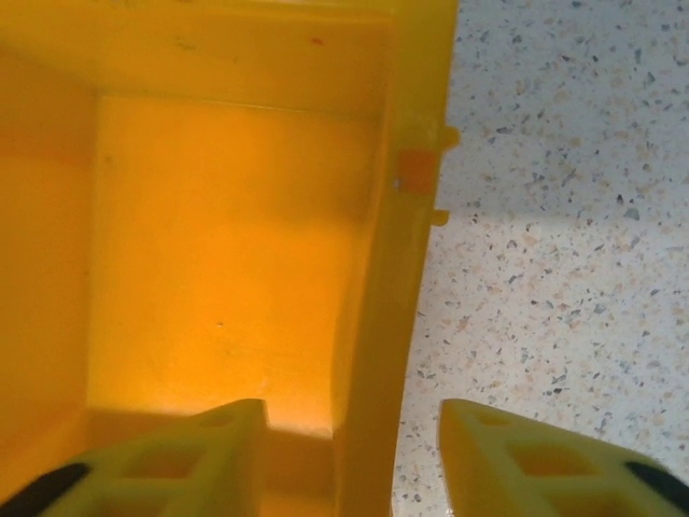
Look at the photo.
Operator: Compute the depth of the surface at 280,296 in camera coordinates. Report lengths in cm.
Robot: I'd say 15.3 cm.
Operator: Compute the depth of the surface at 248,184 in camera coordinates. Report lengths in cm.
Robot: I'd say 14.8 cm.
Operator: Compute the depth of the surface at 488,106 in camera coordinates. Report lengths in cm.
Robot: I'd say 14.6 cm.
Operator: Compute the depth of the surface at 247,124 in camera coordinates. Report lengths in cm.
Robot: I'd say 14.5 cm.
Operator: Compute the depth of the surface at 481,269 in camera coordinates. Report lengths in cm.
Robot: I'd say 15.2 cm.
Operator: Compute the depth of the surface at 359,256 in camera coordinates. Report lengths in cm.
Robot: I'd say 14.9 cm.
